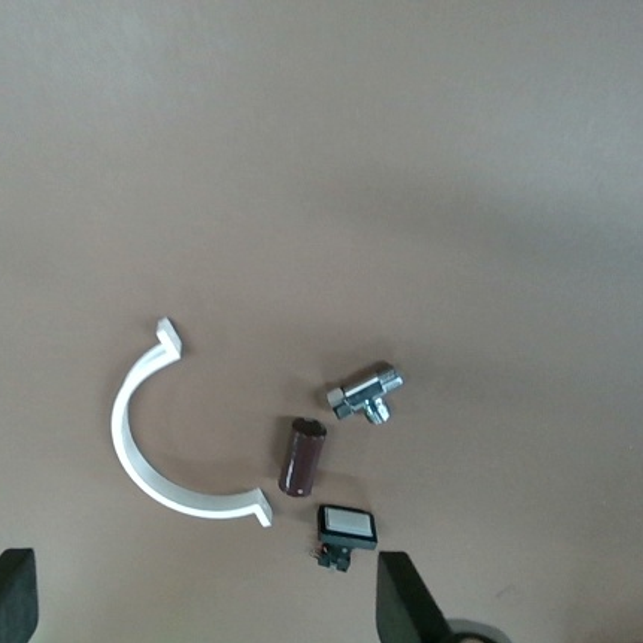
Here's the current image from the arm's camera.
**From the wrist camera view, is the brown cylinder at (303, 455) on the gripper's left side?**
no

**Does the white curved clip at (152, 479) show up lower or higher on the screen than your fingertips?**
higher

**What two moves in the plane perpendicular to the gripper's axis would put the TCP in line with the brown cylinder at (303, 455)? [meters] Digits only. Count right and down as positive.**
0.059, 0.038

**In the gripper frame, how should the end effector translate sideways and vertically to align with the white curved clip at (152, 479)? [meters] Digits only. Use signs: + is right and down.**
-0.068, 0.066

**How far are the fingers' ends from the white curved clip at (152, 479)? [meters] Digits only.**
0.344

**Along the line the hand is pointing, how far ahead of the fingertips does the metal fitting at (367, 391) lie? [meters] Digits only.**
0.290

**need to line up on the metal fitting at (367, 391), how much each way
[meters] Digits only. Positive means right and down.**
0.107, -0.016

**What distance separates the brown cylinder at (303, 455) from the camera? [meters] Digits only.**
0.469

